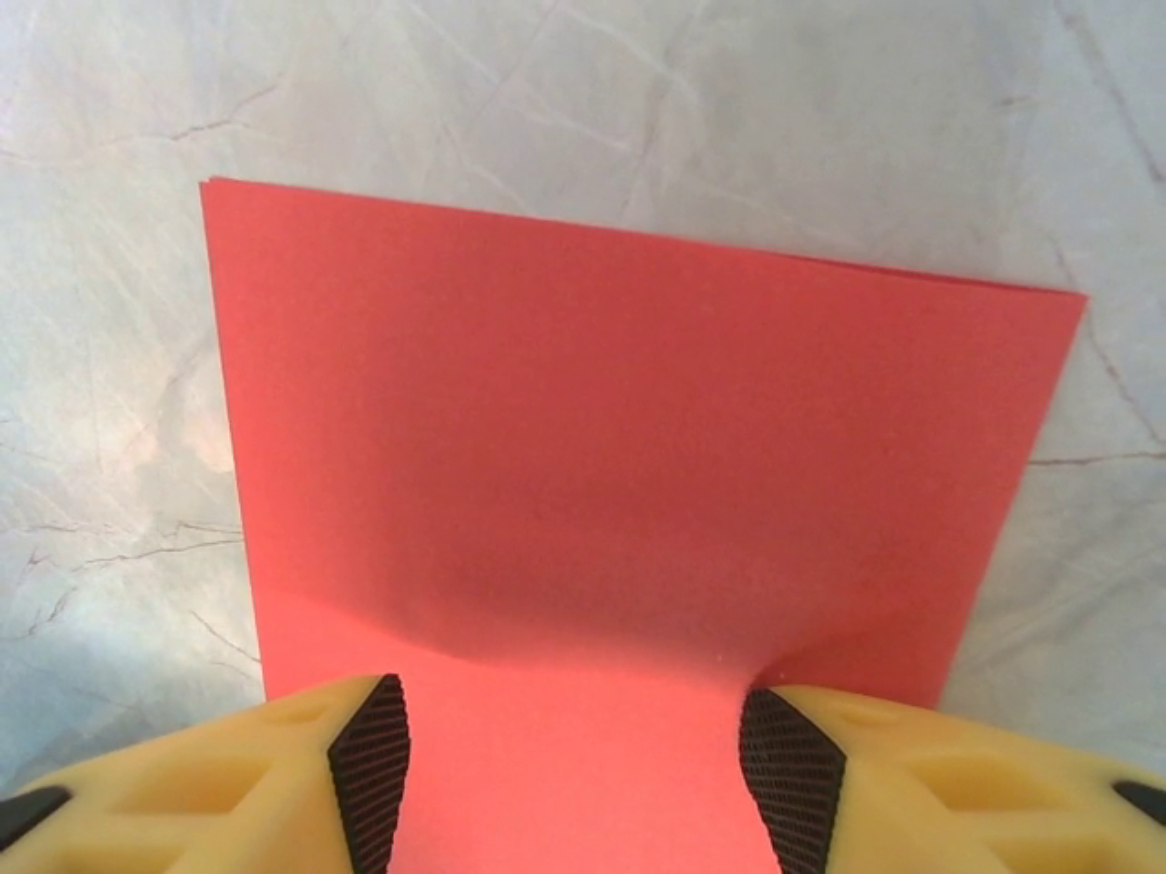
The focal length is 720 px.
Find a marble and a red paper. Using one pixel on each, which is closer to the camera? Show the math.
Marble: pixel (977, 137), depth: about 6.0 cm
Red paper: pixel (576, 477), depth: about 8.4 cm
Comparison: 6.0 < 8.4
Closer: marble
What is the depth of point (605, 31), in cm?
6.6
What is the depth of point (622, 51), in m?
0.066
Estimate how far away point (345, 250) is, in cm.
8.3
